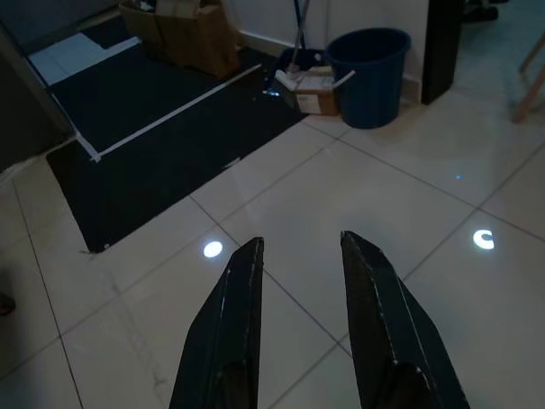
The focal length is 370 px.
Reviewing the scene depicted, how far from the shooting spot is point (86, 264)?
1.197m

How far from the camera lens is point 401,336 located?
0.228ft

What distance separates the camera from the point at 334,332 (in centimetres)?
86.8

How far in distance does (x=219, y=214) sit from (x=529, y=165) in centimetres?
94.6

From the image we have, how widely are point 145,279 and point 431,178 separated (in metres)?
0.911

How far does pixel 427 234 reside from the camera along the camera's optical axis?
99.2 cm

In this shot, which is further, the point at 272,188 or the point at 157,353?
the point at 272,188

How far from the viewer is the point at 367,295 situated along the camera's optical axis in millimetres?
82

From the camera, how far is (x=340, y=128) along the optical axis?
4.540 feet

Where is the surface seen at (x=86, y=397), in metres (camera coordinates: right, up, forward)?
(-0.456, -0.473, 0.906)

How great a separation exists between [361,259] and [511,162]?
122.0 centimetres

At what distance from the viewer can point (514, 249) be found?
91.1 centimetres

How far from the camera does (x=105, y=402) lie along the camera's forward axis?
2.912 ft

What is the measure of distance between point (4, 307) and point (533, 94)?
1.764 meters

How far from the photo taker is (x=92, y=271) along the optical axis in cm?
116.8

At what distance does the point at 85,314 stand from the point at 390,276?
117.0 centimetres

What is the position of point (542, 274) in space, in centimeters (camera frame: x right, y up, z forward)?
(63.3, -16.3, 86.0)

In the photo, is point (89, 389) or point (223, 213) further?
point (223, 213)

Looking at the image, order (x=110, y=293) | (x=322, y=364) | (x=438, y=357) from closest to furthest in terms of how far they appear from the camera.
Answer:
(x=438, y=357), (x=322, y=364), (x=110, y=293)

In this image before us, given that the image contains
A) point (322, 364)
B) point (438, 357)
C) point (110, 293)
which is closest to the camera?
point (438, 357)

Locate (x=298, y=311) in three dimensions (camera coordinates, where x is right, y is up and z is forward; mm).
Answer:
(65, -266, 922)

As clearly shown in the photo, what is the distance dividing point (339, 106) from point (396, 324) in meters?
1.399

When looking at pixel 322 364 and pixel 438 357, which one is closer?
pixel 438 357
